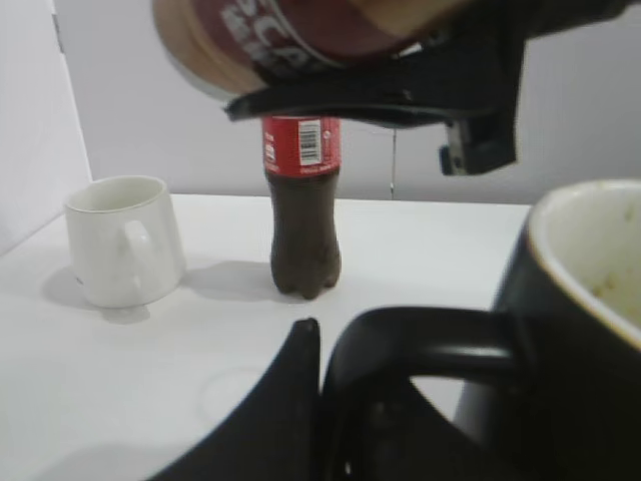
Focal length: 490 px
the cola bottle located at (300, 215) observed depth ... 15.2 in
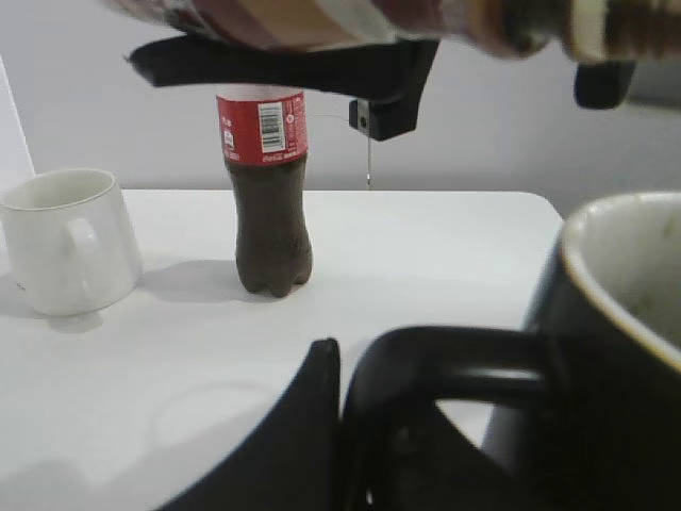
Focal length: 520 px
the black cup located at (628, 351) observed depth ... 2.4 in
